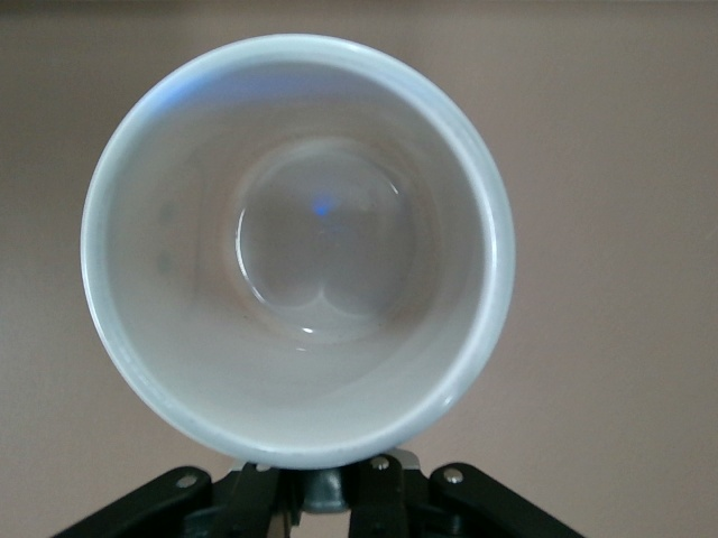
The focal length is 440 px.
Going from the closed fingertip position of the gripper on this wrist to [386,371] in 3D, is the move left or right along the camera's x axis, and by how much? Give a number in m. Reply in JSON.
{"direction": "right", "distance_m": 0.019}

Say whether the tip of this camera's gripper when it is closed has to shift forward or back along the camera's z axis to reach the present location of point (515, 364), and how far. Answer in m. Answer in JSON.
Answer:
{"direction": "forward", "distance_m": 0.047}

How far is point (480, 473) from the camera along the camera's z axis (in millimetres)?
112

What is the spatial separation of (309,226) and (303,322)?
0.04 metres

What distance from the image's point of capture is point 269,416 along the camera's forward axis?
112 mm

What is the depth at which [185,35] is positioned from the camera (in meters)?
0.20

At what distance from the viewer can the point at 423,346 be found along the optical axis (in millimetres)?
138

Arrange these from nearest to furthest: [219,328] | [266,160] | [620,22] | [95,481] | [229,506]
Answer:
[229,506] < [219,328] < [266,160] < [620,22] < [95,481]

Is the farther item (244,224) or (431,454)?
(431,454)

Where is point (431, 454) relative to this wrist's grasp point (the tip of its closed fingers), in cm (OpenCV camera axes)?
(4.6, 3.2, 5.2)

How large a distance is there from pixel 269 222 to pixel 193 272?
0.04m

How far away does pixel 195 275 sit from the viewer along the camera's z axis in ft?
0.48

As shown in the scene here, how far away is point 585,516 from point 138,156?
25.1 centimetres

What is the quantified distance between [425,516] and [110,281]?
0.10 metres

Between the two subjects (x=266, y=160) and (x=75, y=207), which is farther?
(x=75, y=207)

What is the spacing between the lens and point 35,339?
217 millimetres

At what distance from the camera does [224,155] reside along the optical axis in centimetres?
14.7

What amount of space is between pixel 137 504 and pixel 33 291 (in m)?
0.17

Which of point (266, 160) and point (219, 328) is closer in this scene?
point (219, 328)

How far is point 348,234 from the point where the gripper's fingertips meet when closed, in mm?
77

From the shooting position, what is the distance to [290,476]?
0.12m

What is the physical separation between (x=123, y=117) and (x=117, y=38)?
36mm

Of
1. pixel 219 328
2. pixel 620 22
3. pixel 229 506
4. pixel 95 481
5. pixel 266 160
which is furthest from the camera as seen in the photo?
pixel 95 481

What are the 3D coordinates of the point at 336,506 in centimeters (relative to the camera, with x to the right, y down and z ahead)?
(-0.7, 6.1, 11.2)

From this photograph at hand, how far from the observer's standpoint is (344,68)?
0.10m

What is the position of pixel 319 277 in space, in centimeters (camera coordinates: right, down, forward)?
(-1.8, 0.3, 18.4)

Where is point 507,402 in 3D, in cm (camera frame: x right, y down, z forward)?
(7.2, 6.5, 21.2)
